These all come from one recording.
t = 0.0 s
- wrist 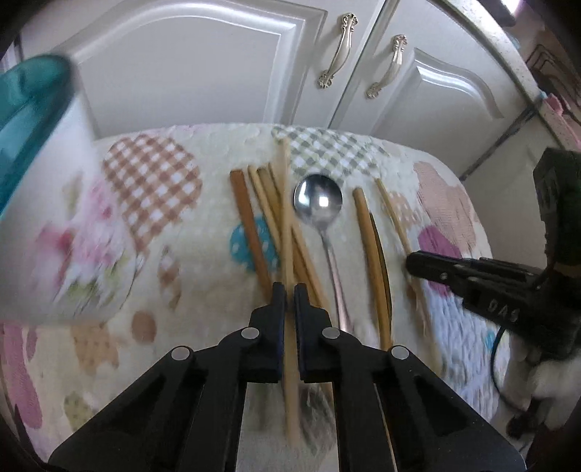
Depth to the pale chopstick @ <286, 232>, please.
About 15.5 centimeters.

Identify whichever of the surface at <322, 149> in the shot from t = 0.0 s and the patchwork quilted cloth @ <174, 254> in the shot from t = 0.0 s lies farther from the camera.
The surface at <322, 149> in the shot from t = 0.0 s.

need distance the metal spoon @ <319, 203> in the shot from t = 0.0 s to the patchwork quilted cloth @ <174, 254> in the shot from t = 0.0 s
About 10.8 centimeters.

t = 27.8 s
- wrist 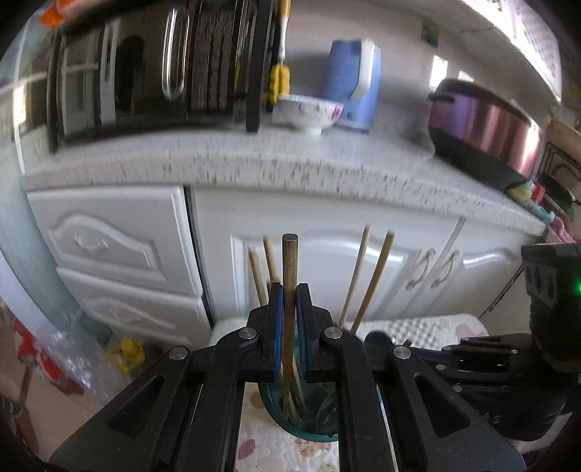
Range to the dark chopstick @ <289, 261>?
About 11.4 centimeters.

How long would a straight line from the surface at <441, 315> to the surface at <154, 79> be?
About 84.2 centimeters.

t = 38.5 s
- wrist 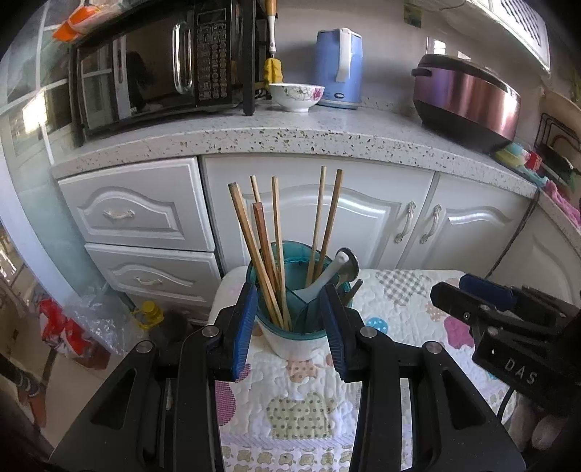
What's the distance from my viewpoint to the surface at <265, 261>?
About 26.4 centimeters.

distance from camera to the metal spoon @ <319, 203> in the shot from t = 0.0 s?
About 16.0 centimeters.

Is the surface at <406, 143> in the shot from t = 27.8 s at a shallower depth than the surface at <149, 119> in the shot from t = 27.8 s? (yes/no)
No.

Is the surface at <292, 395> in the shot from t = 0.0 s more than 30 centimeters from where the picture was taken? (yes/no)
No.

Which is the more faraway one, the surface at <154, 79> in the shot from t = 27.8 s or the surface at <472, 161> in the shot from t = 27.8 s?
The surface at <472, 161> in the shot from t = 27.8 s.

